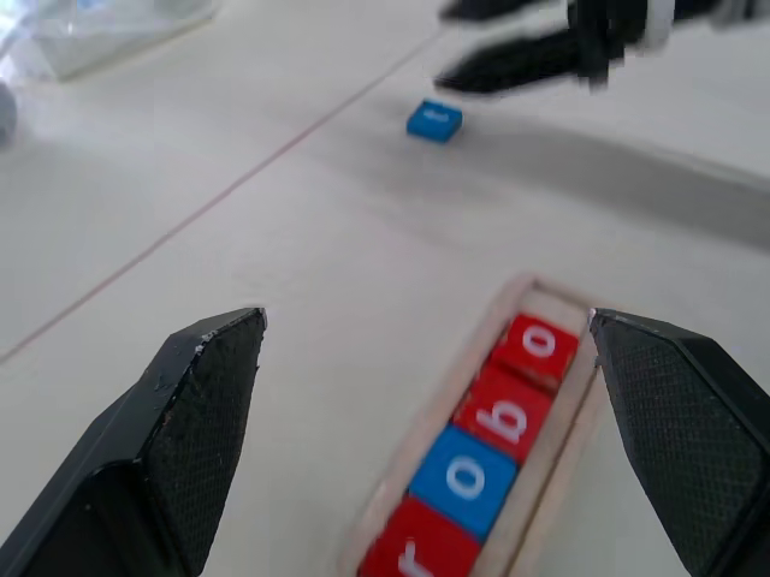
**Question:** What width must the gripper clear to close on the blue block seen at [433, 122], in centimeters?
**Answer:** 3.3 cm

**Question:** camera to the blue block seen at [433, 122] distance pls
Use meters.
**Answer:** 0.326 m

